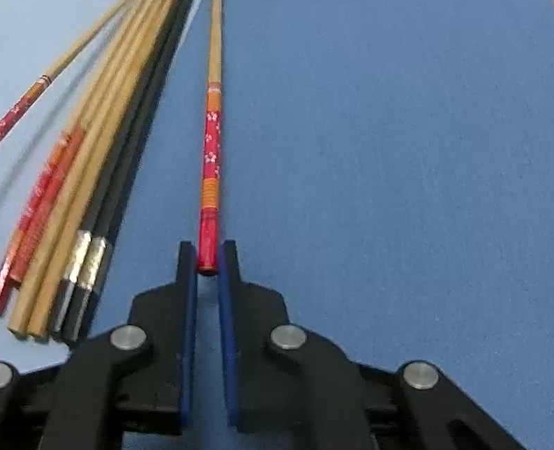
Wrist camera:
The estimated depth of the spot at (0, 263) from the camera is 0.148 m.
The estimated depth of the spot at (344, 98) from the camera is 0.186 m.
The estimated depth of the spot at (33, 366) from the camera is 0.126 m.
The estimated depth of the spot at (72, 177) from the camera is 0.163 m.
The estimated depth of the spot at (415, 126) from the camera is 0.175 m.
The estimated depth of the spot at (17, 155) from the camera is 0.179 m.
